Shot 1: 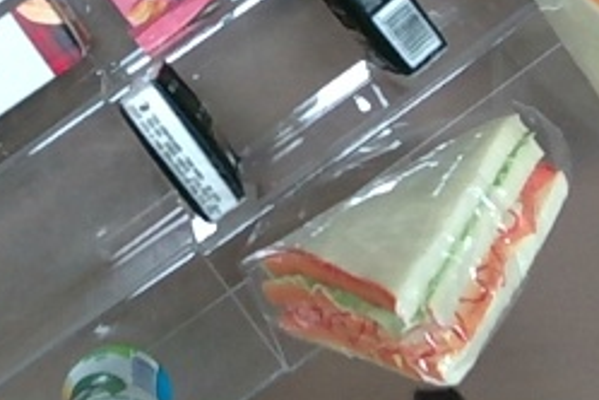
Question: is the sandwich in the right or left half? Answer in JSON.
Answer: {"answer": "right"}

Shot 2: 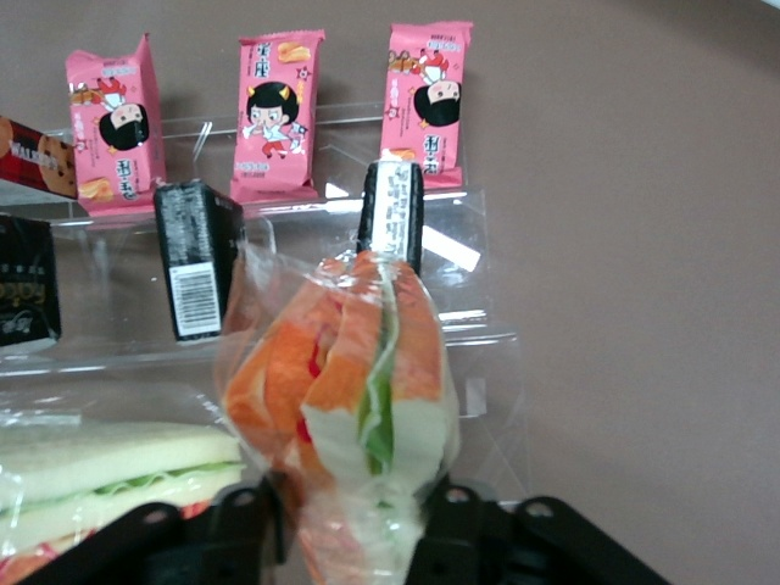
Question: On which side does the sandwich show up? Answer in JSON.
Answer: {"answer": "left"}

